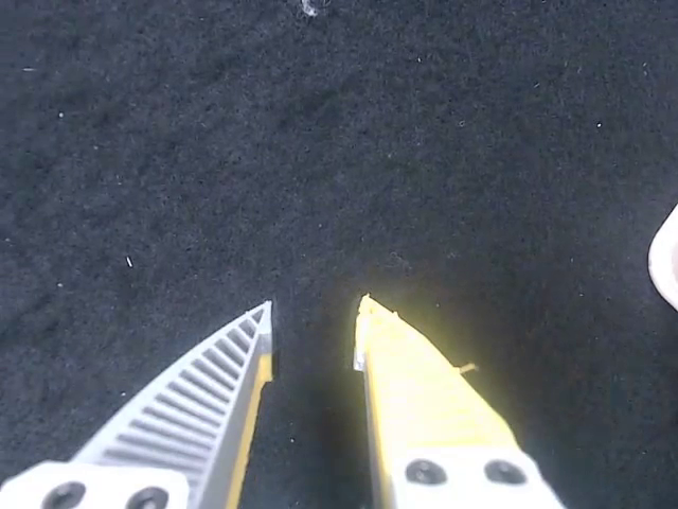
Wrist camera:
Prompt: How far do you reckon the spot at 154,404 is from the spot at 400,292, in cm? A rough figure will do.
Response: 10

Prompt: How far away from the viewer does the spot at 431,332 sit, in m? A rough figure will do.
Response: 0.18

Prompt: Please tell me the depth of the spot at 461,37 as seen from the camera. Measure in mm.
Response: 197

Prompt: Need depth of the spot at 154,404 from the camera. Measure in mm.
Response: 98

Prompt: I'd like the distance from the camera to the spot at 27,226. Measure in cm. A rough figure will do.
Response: 16

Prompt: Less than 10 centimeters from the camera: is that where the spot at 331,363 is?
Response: no

